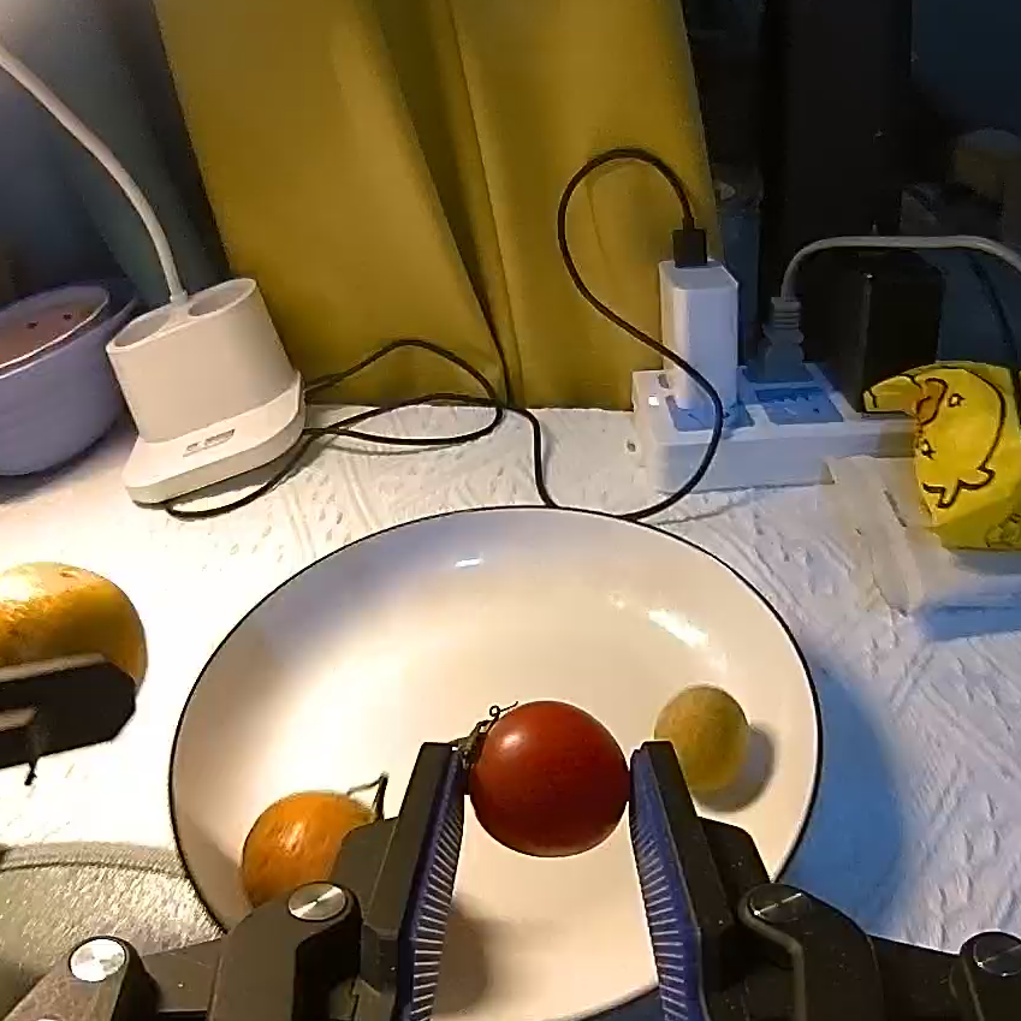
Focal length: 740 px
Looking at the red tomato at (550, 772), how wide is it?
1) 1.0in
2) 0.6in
1)

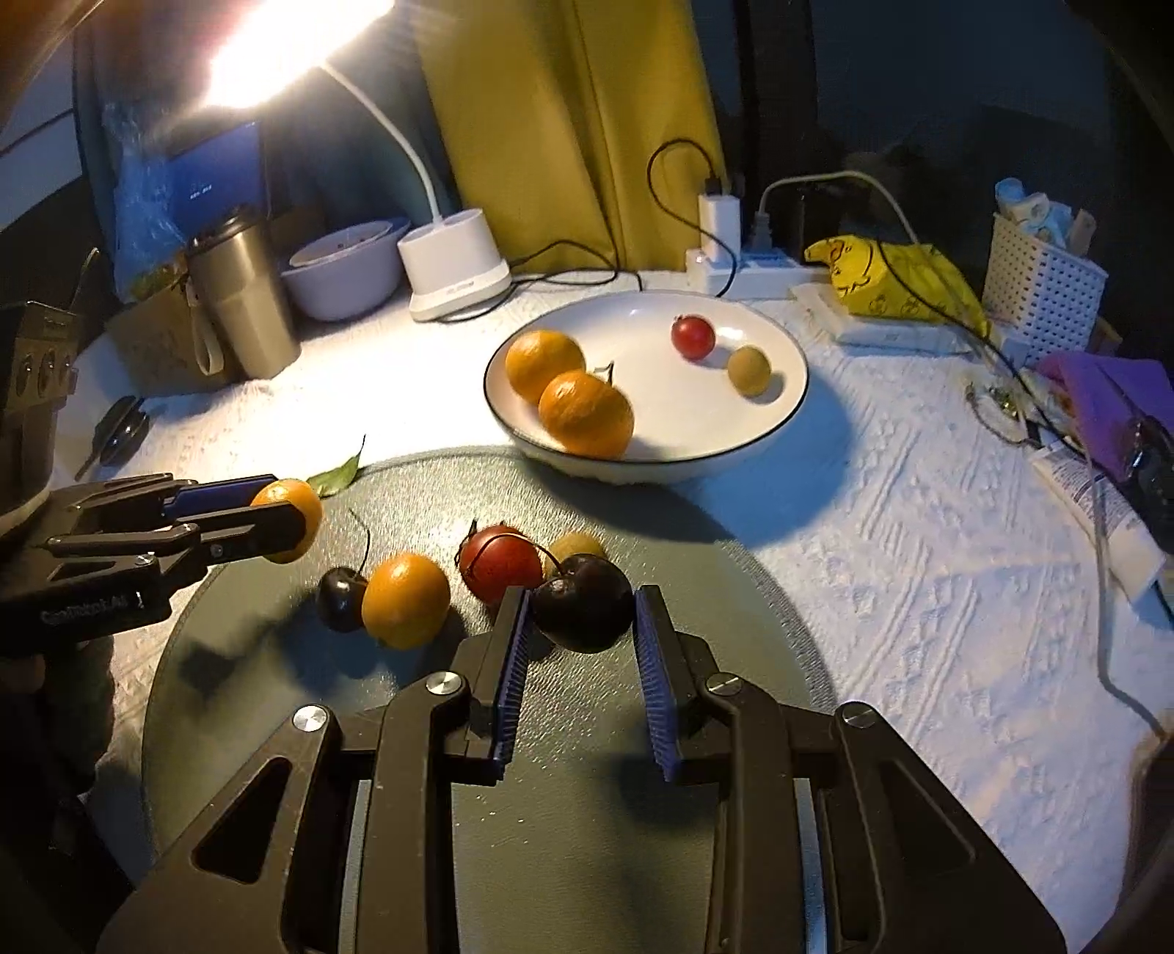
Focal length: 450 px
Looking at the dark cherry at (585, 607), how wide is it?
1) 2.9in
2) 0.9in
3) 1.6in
2)

